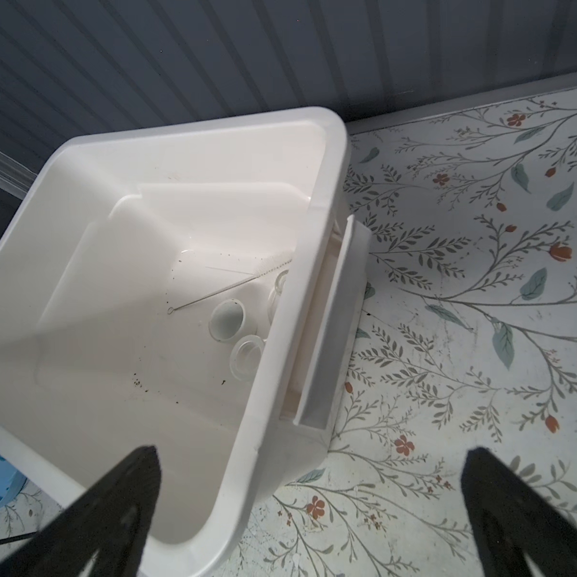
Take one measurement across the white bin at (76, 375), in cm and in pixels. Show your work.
True size ≈ 25.1 cm
Edge pixels: (40, 486), (340, 121)
Apparent size = √((340 − 40)² + (486 − 121)²) = 472 px
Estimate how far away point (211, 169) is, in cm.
26.8
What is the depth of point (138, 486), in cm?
8.1
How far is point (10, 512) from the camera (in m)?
0.404
